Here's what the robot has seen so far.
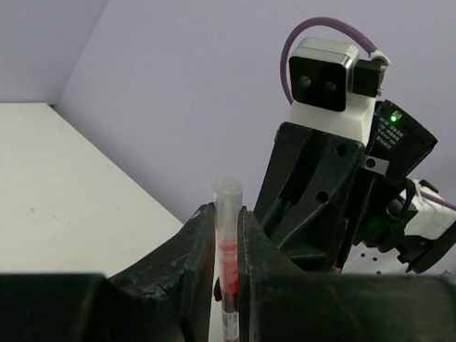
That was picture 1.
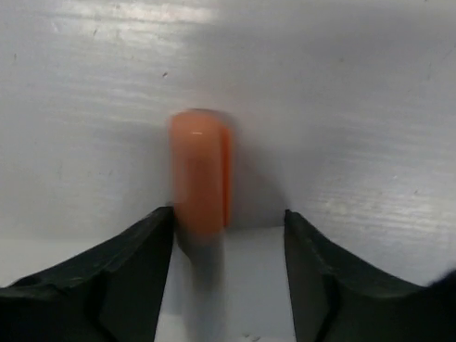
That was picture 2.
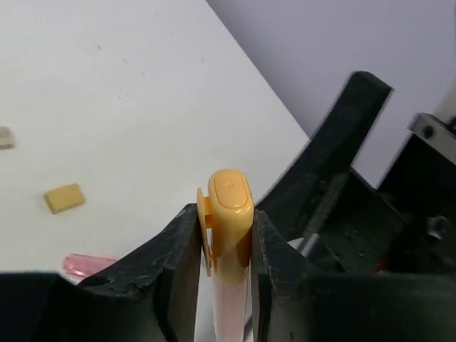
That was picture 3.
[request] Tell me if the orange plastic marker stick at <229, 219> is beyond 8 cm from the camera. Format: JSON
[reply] {"result": true}
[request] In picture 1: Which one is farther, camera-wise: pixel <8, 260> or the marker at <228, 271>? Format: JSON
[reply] {"result": "pixel <8, 260>"}
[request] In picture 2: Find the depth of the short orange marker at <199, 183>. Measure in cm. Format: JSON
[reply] {"result_cm": 13.8}
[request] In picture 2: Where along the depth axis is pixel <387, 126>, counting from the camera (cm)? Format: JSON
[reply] {"result_cm": 14.0}
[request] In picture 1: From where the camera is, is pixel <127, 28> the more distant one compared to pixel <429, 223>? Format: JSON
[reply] {"result": true}
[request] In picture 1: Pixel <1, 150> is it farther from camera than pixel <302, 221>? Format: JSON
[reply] {"result": true}
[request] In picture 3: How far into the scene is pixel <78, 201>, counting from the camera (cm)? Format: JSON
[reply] {"result_cm": 37.7}
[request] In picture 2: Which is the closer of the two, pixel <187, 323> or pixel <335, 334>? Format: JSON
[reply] {"result": "pixel <335, 334>"}
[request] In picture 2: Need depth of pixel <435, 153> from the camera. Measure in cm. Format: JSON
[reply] {"result_cm": 14.4}
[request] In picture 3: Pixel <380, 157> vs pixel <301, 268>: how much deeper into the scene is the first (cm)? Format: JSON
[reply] {"result_cm": 61.7}
